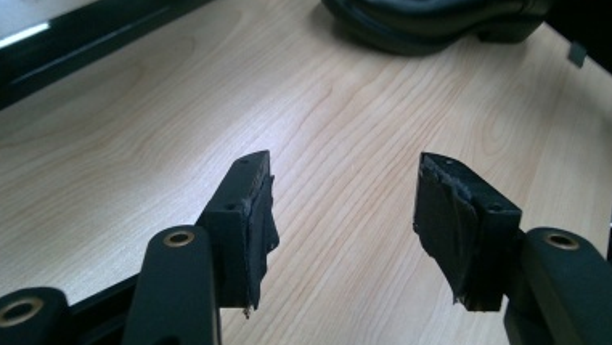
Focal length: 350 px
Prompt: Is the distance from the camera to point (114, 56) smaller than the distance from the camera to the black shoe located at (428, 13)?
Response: Yes.

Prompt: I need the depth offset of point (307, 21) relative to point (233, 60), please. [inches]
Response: 1.8 in.

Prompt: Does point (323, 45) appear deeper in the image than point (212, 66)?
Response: Yes.

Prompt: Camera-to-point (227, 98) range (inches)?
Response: 9.1 in.

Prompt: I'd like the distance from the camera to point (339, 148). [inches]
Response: 9.5 in.

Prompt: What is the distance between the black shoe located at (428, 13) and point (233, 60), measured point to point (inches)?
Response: 6.3 in.

